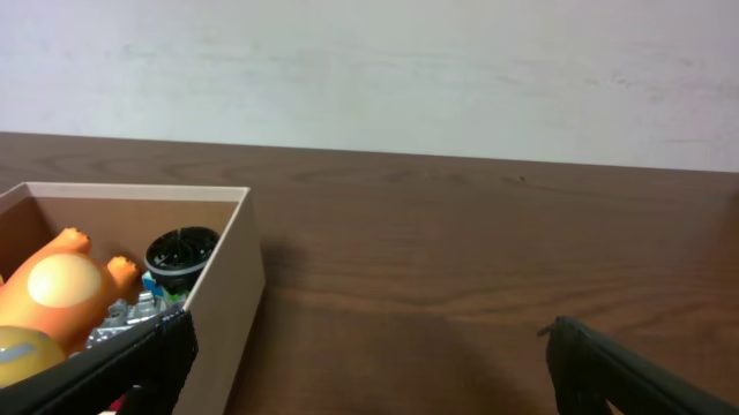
Question: Tell me if the orange toy located at [60, 292] is further right than the fingers. Reply YES or NO.
Answer: NO

Question: How far is it, along the gripper's heading, from the fingertips to the orange toy located at [60, 292]? No need to be exact.
Answer: about 5 in

